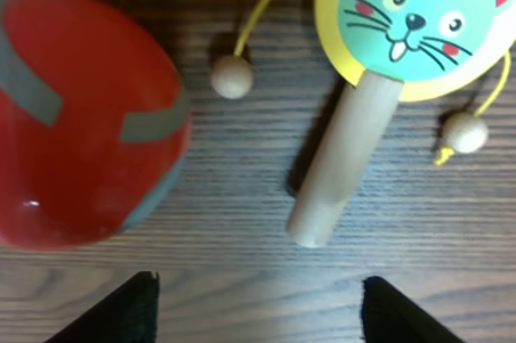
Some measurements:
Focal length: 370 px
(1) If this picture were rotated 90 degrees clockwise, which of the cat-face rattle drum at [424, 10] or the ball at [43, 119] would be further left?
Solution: The ball
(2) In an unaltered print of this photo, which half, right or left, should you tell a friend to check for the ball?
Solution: Left
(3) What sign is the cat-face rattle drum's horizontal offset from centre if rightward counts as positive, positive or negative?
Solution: Positive
